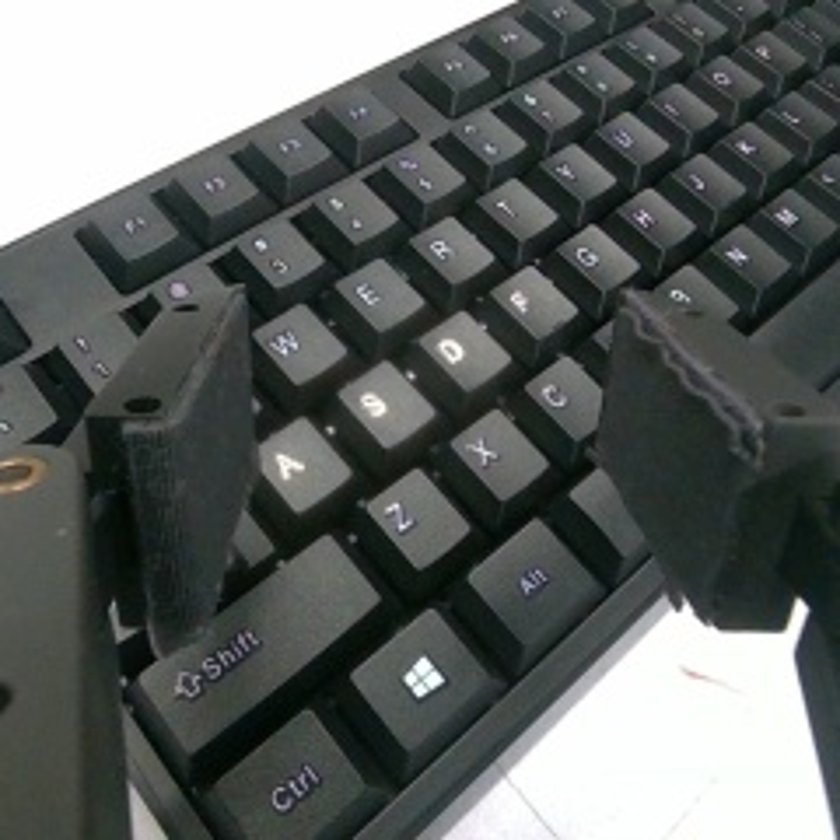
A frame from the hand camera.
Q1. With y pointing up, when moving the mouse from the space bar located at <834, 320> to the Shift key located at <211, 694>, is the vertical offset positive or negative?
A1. negative

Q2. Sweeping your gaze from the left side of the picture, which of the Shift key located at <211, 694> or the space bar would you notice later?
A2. the space bar

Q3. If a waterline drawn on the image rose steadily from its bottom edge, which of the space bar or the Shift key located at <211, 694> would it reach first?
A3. the Shift key

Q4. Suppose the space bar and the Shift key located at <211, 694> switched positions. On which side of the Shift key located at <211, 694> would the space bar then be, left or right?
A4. left

